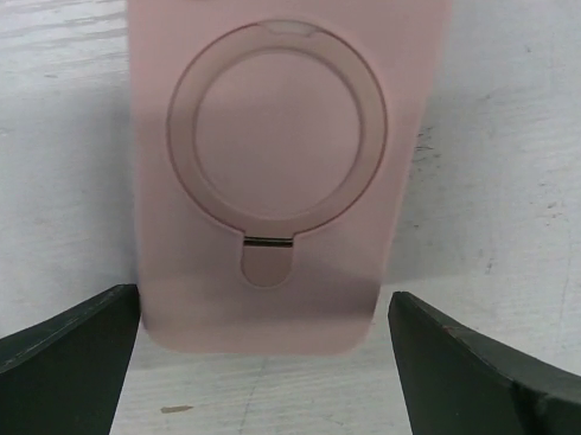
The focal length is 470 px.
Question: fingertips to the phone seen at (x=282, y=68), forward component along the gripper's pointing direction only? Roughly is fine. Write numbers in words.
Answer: One inch.

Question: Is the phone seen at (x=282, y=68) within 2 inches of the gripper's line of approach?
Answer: Nope.

